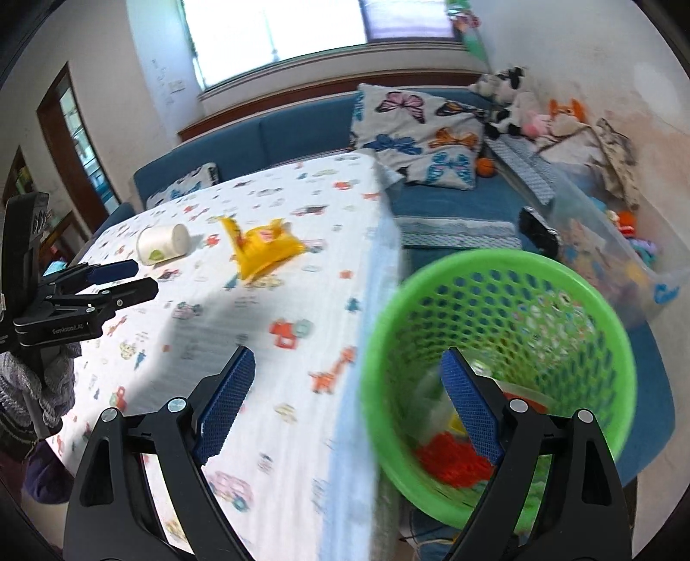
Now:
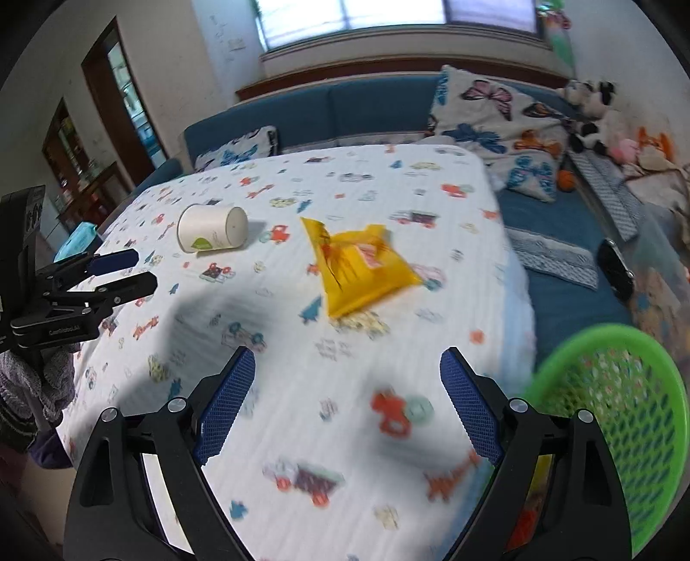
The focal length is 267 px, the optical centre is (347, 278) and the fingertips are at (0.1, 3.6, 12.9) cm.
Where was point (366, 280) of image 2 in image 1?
[264, 251]
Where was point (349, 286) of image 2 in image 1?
[252, 258]
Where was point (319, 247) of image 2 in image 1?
[235, 239]
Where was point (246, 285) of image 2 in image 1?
[189, 278]
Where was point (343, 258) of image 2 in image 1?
[249, 241]
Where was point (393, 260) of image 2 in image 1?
[285, 237]
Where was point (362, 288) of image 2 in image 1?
[262, 257]
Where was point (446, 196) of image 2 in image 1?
[336, 191]
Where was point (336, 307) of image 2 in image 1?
[246, 274]
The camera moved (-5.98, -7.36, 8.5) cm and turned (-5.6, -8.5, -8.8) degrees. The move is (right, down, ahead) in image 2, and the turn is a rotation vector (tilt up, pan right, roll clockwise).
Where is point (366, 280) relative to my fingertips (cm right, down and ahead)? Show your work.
Same point in image 1: (264, 251)
Lens distortion: small
Corrected for the turn = (264, 251) rotated by (5.6, 8.5, 8.8) degrees = (312, 216)
Shift in y = 216 − 280 = -64 px
Pixels from centre = 216 − 278 = -62 px
Depth = (focal length × move down − pixels from centre × move ahead) / shift = (267 × (-7.36) − (-62) × 8.5) / (-64) = (-1965.12 − (-527)) / (-64) = -1438.12 / (-64) = 22.5 cm
Right of the camera = (x − centre x) × depth / focal length = (366 − 347) × 22.5 / 267 = 1.6 cm
Down from the camera = (y − centre y) × depth / focal length = (280 − 278) × 22.5 / 267 = 0.2 cm
From the fingertips = (right, down, depth) − fingertips = (1.6, 0.2, 22.5) − (0.1, 3.6, 12.9) = (1.5, -3.4, 9.6) cm
If I closed now, would that point be between the fingertips? no
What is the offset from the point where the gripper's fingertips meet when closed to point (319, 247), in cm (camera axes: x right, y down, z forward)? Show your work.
Same point in image 1: (235, 239)
Lens distortion: too large to triangulate
Depth ≈ 22.8 cm
Right of the camera = (x − centre x) × depth / focal length = (319 − 347) × 22.8 / 267 = -2.4 cm
Down from the camera = (y − centre y) × depth / focal length = (247 − 278) × 22.8 / 267 = -2.6 cm
From the fingertips = (right, down, depth) − fingertips = (-2.4, -2.6, 22.8) − (0.1, 3.6, 12.9) = (-2.5, -6.2, 9.9) cm
If I closed now, would that point be between the fingertips? no
